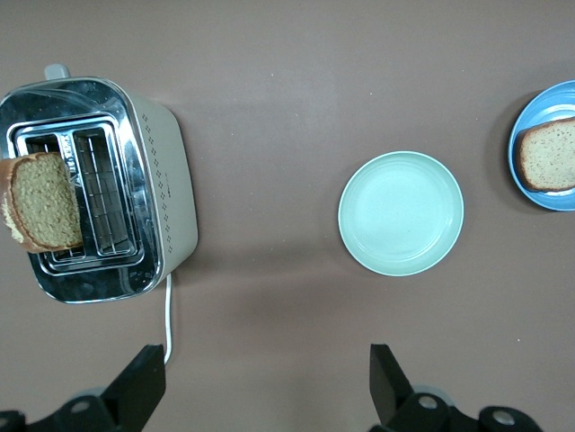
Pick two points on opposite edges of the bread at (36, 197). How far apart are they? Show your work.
Actual span ~ 9.9 cm
Edges: (28, 156), (47, 250)
Span in the image = sqrt((47 - 28)**2 + (250 - 156)**2) = 96 px
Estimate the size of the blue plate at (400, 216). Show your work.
Actual span ~ 19.9 cm
Edges: (400, 151), (400, 275)
Span in the image = 275 - 151 = 124 px
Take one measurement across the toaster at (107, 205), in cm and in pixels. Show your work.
Actual span ~ 24.4 cm
Edges: (73, 77), (131, 295)
Span in the image = sqrt((131 - 73)**2 + (295 - 77)**2) = 226 px
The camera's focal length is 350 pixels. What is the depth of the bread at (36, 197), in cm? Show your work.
Distance = focal length * actual span / span in the image = 350 * 9.9 / 96 = 36.1 cm
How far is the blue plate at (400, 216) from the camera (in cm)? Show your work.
Distance = focal length * actual span / span in the image = 350 * 19.9 / 124 = 56.2 cm
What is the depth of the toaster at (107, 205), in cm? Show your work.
Distance = focal length * actual span / span in the image = 350 * 24.4 / 226 = 37.8 cm
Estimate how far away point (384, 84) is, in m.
0.538
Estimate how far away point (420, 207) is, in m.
0.563
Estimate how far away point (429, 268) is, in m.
0.584
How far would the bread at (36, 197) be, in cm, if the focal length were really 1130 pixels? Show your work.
Distance = focal length * actual span / span in the image = 1130 * 9.9 / 96 = 116.5 cm
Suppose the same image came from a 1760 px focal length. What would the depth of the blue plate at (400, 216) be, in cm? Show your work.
Distance = focal length * actual span / span in the image = 1760 * 19.9 / 124 = 282.5 cm
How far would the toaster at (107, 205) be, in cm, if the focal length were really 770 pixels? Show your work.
Distance = focal length * actual span / span in the image = 770 * 24.4 / 226 = 83.1 cm
